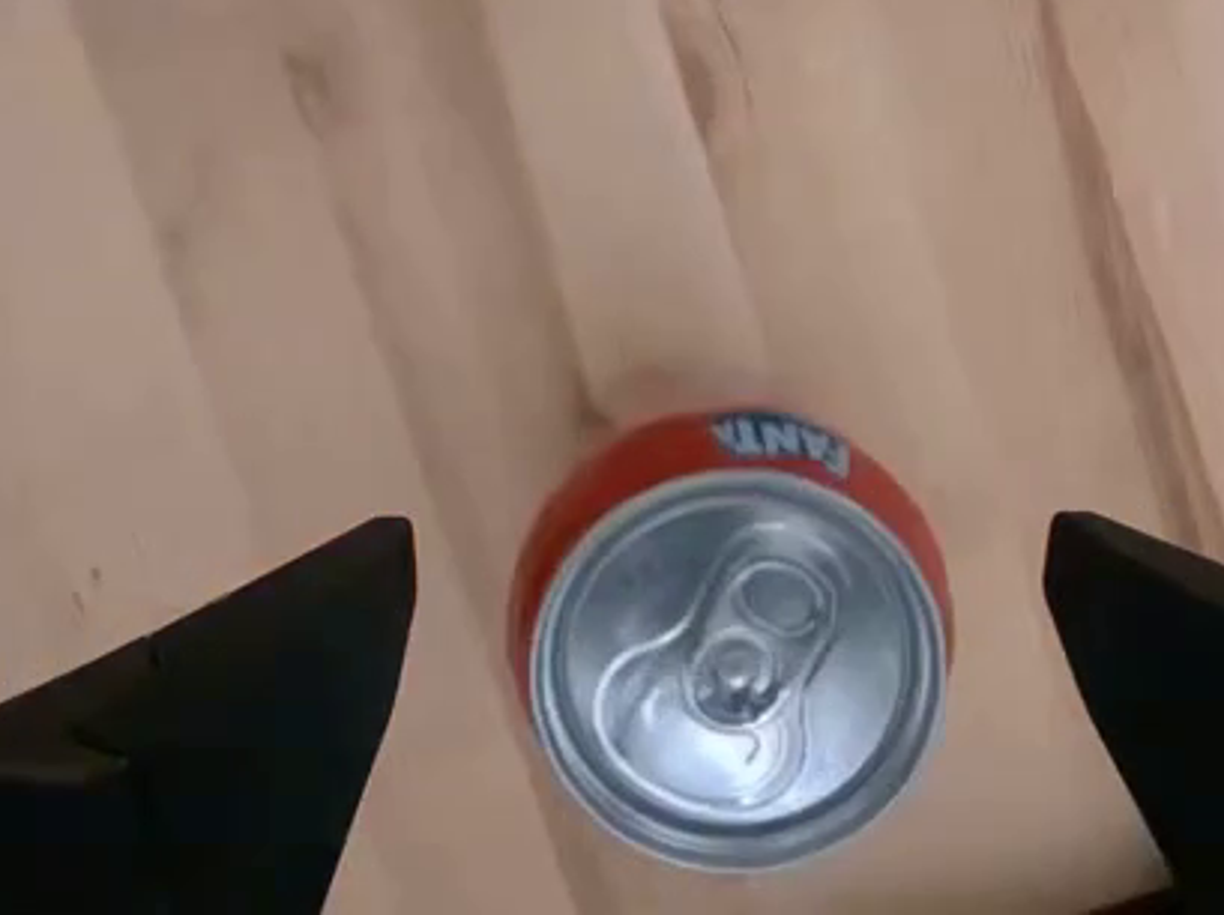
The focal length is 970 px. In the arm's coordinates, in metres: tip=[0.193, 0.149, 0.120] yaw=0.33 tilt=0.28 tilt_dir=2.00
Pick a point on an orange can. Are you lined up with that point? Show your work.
Orange can: at (734, 653)
Going straight down, the gripper lands at: (741, 529)
Offset right in the picture ≈ -0.001 m
Offset up in the picture ≈ -0.015 m
Picture right, in the arm's axes = (cos(yaw), sin(yaw)) = (cos(0.33), sin(0.33)) = (0.946, 0.324)
Picture up, in the arm's axes = (-sin(yaw), cos(yaw)) = (-0.324, 0.946)
Move = offset right × picture right + offset up × picture up = -0.001 × (0.946, 0.324) + (-0.015) × (-0.324, 0.946) = (0.004, -0.015) m
New position = tip + move = (0.193, 0.149) + (0.004, -0.015) = (0.197, 0.134) m
Length of the move = √(0.004² + (-0.015)²) = 0.016 m
Lined up (within 0.02 m)? 0.016 < 0.02, so yes
